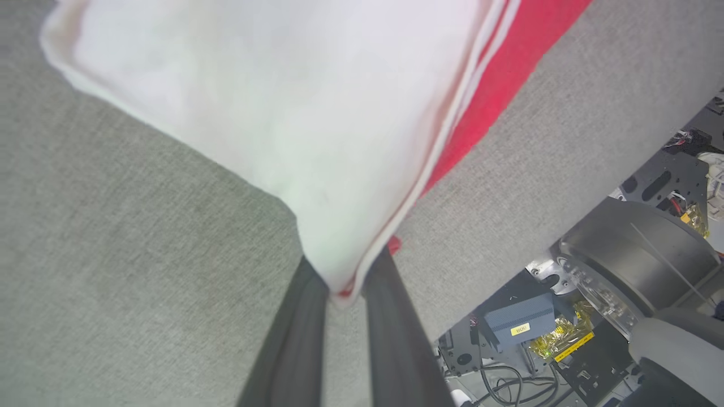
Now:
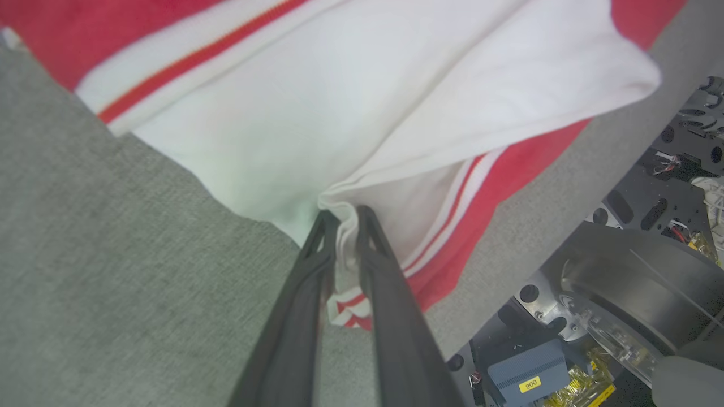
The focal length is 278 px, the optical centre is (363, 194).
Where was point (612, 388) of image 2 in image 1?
[591, 334]
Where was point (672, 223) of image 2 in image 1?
[672, 194]
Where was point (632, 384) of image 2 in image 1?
[609, 333]
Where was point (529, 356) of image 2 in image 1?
[522, 306]
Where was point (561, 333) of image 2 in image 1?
[553, 288]
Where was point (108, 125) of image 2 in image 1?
moved
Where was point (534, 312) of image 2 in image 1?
[531, 269]
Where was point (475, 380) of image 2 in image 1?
[472, 323]
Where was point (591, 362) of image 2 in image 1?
[576, 312]
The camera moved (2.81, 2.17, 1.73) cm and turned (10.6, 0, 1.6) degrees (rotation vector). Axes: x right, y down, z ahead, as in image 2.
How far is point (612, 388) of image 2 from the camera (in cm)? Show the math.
Same point in image 1: (591, 334)
Lens distortion: too large to triangulate
Depth by eye: about 44.4 cm
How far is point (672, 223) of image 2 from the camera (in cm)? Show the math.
Same point in image 1: (672, 194)
Lens distortion: too large to triangulate
Depth by eye: about 42.4 cm
